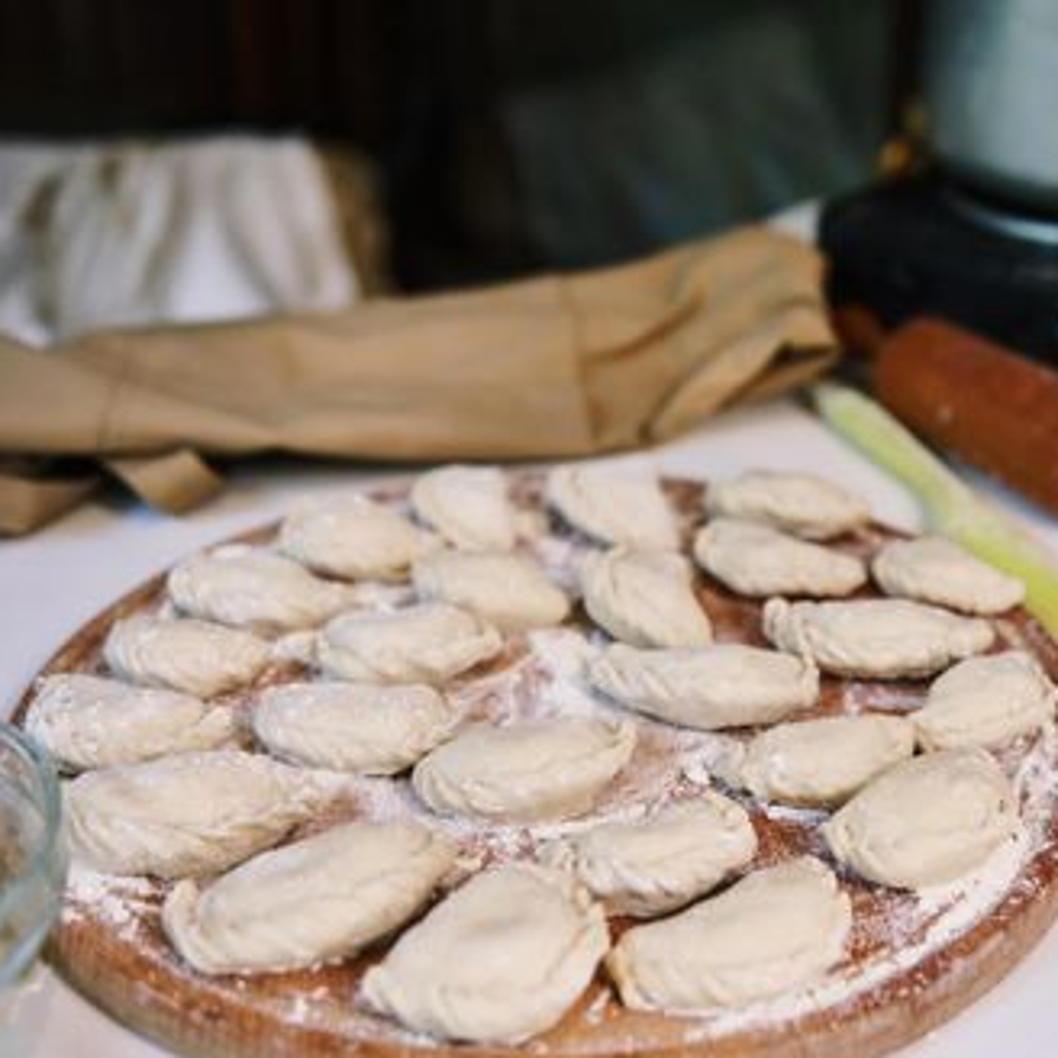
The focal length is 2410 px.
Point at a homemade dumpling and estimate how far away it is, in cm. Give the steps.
Location: (308, 898)
Opposite edges: (169, 940), (456, 853)
Size in pixels = sqrt((456 - 169)^2 + (940 - 853)^2) = 300 px
Actual size: about 10.0 cm
Depth = focal length * actual size / size in pixels = 2410 * 10.0 / 300 = 80.3 cm
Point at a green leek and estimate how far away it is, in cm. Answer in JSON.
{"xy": [988, 533], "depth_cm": 107.2}
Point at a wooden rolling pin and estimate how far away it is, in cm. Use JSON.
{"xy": [1017, 420], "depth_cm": 111.7}
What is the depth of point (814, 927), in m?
0.805
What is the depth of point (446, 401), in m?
1.149
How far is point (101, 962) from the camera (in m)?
0.807
